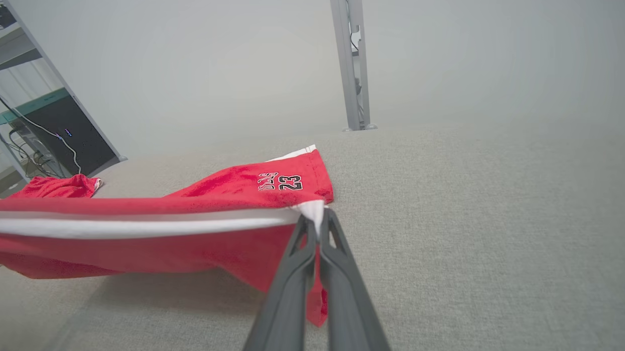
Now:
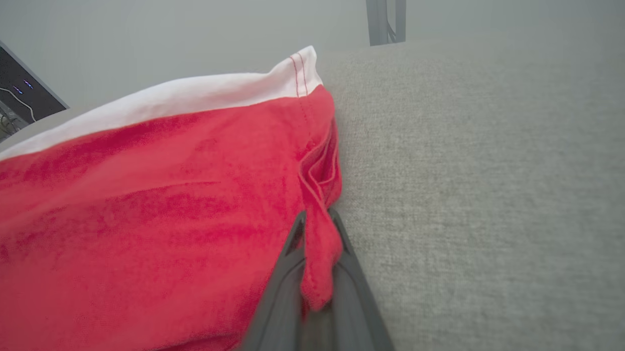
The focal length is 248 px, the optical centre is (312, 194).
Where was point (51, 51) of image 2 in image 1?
[99, 113]
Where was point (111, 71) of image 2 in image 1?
[146, 132]
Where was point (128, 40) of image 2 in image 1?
[167, 114]
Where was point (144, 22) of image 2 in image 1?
[184, 104]
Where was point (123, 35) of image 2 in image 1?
[165, 110]
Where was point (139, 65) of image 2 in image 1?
[171, 130]
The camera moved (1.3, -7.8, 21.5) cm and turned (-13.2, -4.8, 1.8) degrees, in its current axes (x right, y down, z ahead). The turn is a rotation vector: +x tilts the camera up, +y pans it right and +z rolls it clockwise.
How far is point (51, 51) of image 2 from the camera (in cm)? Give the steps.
Same point in image 1: (99, 113)
Lens distortion: too large to triangulate
Estimated depth ≈ 68.0 cm
